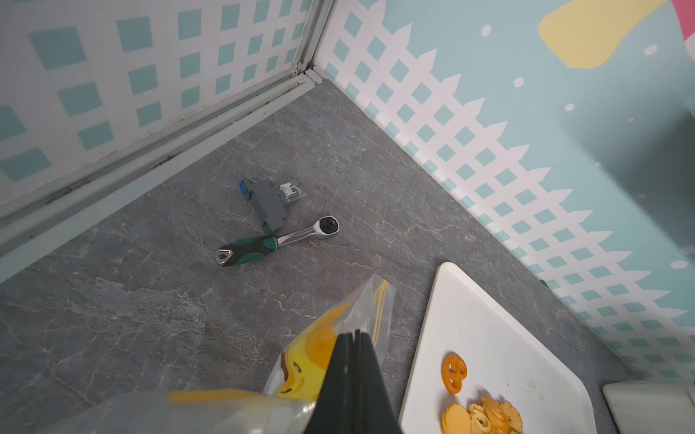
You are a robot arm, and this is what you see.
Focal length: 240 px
* **distant one of point <429, 274>, point <545, 182>:** Point <545, 182>
* **depth reading for point <92, 23>:** 19.7 cm
* **point <424, 160> depth from viewpoint:** 56.0 cm
* **closer: point <119, 295> or point <385, 197>:** Point <119, 295>
